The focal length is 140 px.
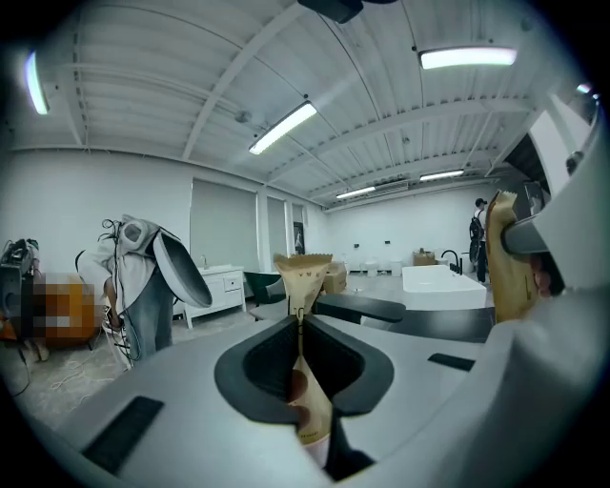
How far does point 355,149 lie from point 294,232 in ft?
9.21

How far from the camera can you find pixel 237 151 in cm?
222.0

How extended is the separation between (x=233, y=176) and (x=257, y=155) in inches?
30.44

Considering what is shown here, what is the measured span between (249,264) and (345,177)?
3.34m

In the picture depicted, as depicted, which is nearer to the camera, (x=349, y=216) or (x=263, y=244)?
(x=263, y=244)

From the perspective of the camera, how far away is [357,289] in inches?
125.61

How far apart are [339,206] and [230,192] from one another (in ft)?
11.40

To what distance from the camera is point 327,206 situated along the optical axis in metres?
5.16

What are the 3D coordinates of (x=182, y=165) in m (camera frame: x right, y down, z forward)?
(-2.153, -1.418, 1.948)

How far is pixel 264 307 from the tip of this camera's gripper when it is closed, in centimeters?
148.7

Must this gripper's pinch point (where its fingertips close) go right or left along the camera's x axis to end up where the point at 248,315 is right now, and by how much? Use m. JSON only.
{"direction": "left", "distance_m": 0.887}

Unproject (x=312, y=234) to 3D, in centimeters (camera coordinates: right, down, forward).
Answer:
(33.6, -30.7, 486.2)

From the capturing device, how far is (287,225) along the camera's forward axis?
13.555 feet

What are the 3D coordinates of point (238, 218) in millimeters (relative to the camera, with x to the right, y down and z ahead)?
(-1400, -558, 2998)

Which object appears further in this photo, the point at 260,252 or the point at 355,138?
the point at 260,252

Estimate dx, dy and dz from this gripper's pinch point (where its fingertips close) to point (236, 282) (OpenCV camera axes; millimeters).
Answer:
(-1102, 595, 2135)

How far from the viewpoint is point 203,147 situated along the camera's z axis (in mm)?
1905

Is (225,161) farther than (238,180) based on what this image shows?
No

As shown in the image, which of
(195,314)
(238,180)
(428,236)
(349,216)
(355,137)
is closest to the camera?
(195,314)

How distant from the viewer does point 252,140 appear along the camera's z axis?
2.03m

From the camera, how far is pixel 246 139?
1984 millimetres

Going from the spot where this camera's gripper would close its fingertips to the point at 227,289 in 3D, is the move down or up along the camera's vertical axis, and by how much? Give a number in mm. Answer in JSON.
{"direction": "down", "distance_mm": 672}

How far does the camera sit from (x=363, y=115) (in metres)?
1.60

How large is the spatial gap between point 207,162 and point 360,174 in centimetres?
357.5

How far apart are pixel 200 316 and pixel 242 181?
2.87 m

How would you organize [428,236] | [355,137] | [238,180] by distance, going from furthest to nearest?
[428,236] > [238,180] > [355,137]

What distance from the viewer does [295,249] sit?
4471mm
